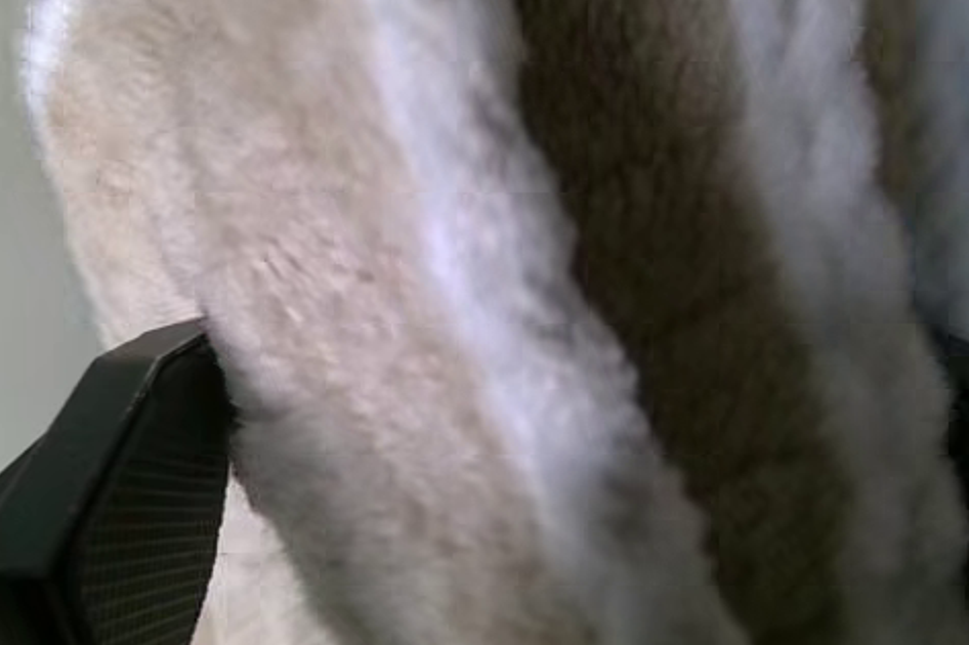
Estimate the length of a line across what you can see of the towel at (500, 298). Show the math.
True size ≈ 6.1 cm
Endpoints: (217, 346), (898, 231)
Apparent size = √((898 − 217)² + (346 − 231)²) = 691 px
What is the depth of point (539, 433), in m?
0.061
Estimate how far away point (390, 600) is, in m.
0.075
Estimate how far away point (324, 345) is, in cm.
7.2
